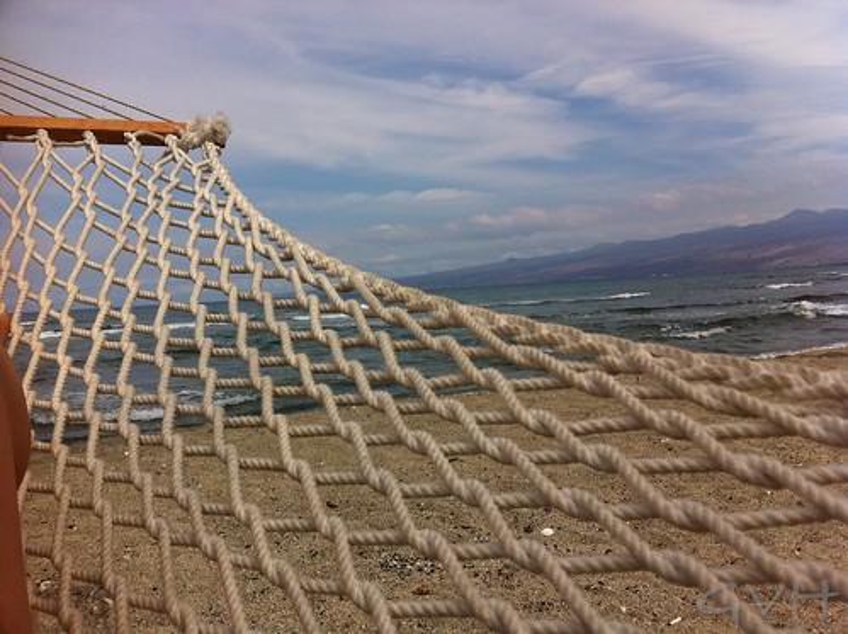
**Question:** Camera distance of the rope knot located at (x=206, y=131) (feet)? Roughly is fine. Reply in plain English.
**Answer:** Close to 6ft.

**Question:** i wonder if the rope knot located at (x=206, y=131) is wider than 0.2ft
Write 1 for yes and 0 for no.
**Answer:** 1

